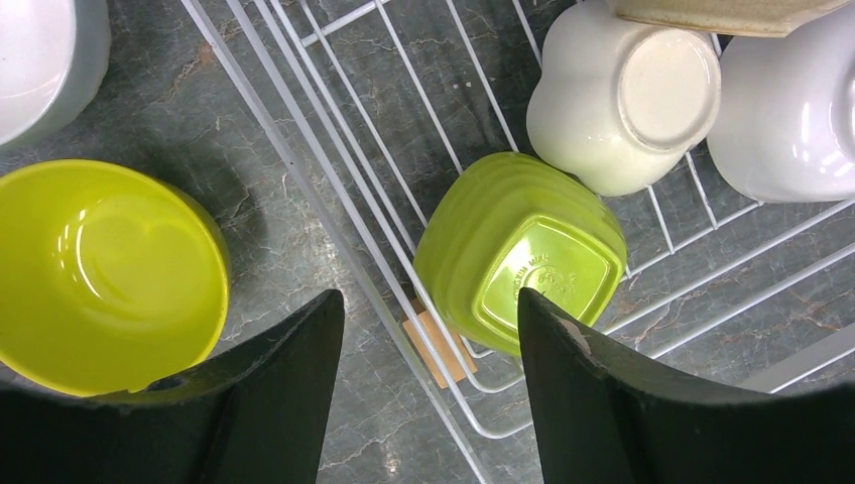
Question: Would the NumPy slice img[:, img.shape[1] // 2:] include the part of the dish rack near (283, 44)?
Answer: No

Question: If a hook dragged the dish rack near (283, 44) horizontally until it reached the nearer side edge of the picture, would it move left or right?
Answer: Left

